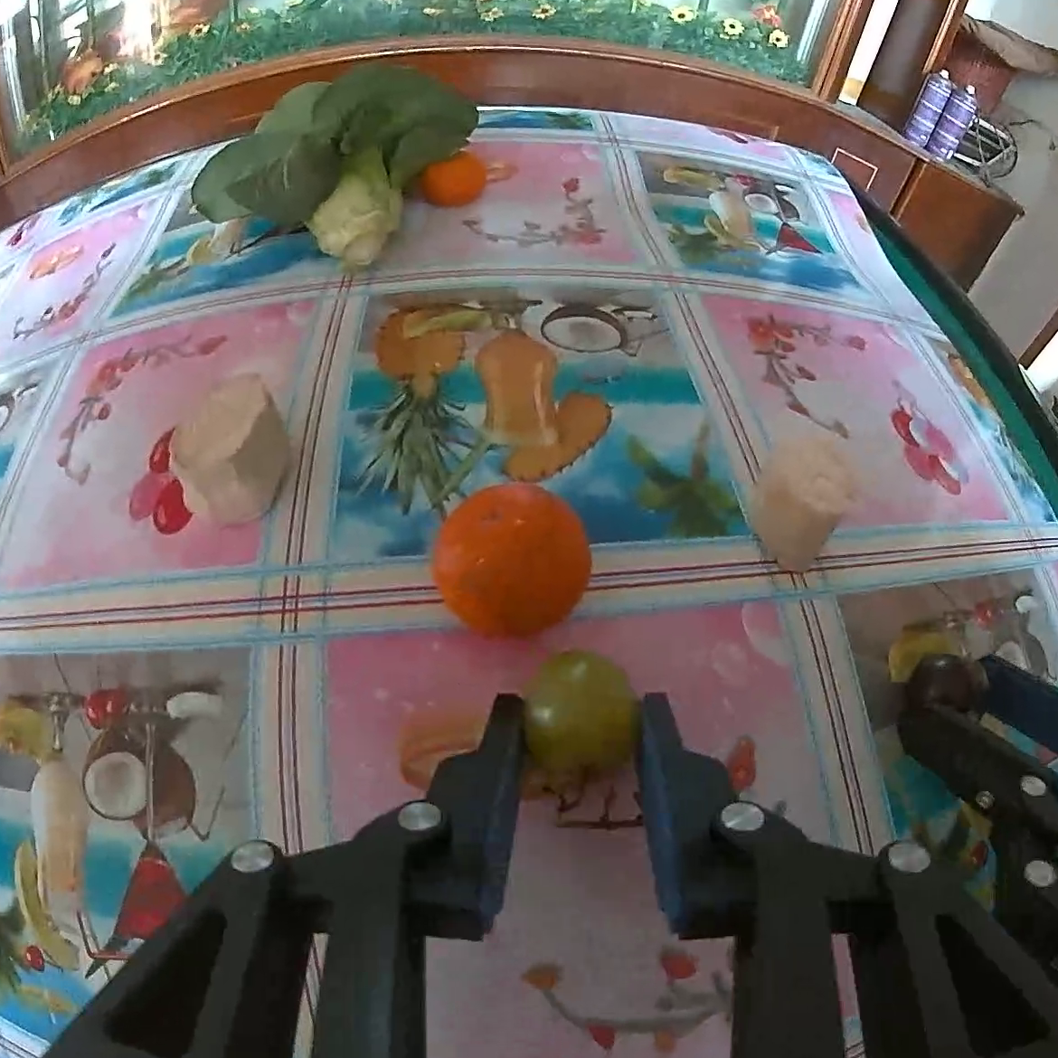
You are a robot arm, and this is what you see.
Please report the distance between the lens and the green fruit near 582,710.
11 centimeters

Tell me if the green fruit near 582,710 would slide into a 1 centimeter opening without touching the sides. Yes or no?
No

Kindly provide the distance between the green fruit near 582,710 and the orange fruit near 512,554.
4 centimeters

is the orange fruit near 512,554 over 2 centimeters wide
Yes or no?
Yes

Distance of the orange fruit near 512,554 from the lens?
12 centimeters

